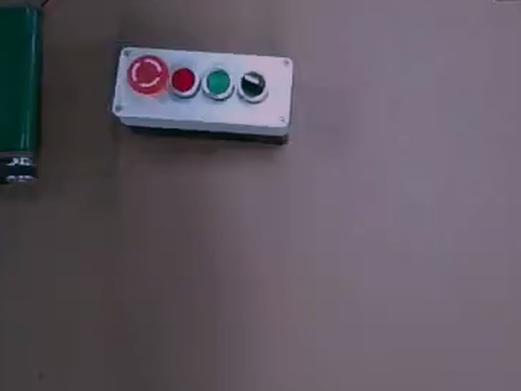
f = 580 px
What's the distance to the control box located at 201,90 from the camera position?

54.9 centimetres

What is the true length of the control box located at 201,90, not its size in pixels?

17.1 centimetres

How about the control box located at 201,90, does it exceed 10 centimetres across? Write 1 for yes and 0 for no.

0

